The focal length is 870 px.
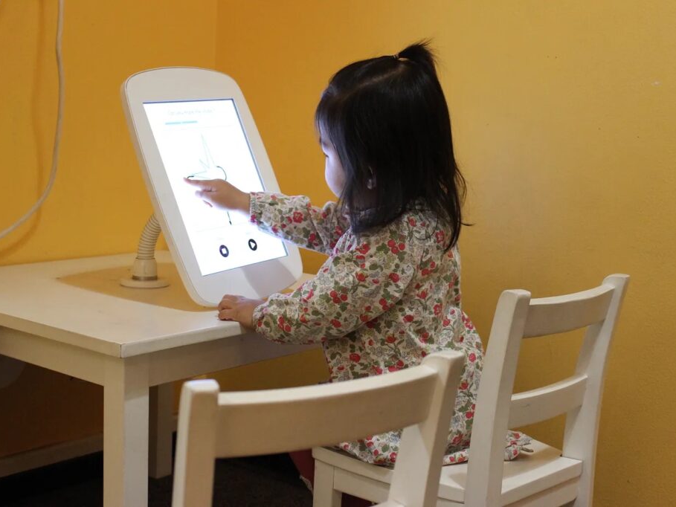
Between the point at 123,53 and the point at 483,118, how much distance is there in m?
0.80

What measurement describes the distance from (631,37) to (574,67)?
11 cm

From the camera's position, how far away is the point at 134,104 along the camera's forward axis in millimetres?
1376

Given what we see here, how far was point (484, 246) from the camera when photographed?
1739 mm

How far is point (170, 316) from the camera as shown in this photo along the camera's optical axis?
1323 millimetres

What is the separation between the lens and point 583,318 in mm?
1201

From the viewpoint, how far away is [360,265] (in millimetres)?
1244

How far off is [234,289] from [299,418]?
0.74 meters

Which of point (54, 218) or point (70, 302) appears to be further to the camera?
point (54, 218)

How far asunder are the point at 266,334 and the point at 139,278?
0.38 metres

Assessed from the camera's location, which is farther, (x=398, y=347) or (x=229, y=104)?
(x=229, y=104)

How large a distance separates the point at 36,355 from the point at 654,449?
106 centimetres

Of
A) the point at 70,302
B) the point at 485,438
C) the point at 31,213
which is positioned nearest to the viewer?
the point at 485,438

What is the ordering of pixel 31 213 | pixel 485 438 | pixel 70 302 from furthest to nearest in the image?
pixel 31 213 → pixel 70 302 → pixel 485 438

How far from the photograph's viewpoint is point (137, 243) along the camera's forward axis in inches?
79.1

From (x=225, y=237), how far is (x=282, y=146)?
0.64m

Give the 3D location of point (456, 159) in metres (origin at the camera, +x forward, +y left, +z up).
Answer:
(1.76, -0.24, 0.19)

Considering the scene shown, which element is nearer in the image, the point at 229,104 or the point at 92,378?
the point at 92,378

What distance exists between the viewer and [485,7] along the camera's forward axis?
1682 millimetres

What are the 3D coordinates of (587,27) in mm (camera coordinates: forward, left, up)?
(1567, -446, 404)

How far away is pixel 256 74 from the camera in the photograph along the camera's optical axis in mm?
2080

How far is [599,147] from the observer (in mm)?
1574

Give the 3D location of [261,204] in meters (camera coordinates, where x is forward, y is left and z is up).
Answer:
(1.48, 0.13, 0.08)
